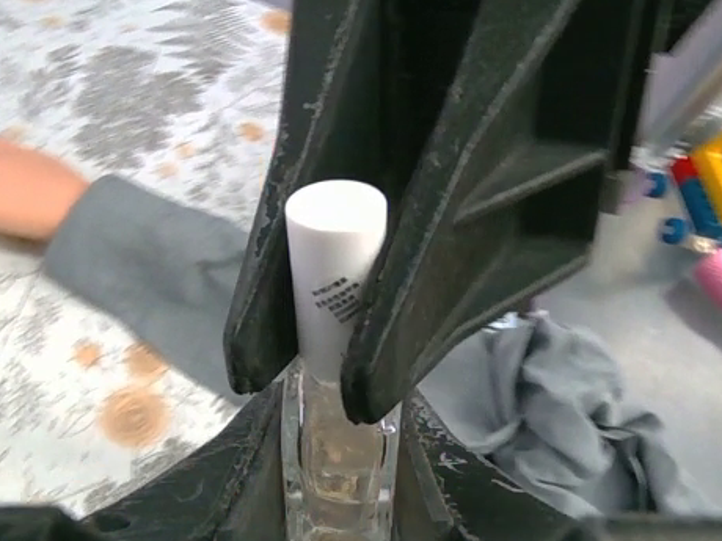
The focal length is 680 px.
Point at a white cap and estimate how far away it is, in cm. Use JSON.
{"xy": [339, 206], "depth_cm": 9.9}
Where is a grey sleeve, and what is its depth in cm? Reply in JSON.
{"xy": [145, 256], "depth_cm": 44.5}
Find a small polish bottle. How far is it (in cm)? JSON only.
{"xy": [339, 455], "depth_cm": 11.7}
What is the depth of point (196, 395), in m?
0.45
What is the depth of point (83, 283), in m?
0.45
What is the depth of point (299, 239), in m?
0.10
